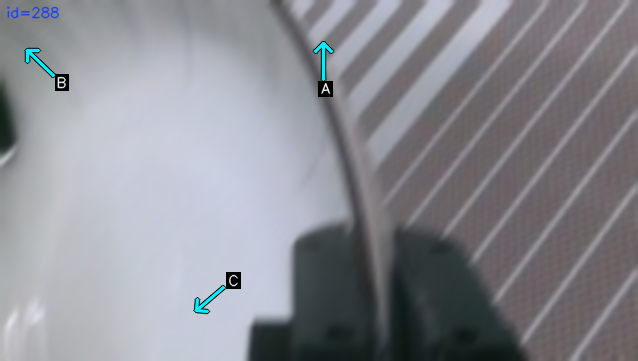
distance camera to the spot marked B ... 0.192 m
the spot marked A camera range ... 0.288 m
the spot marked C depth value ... 0.172 m
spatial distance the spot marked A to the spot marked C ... 0.148 m
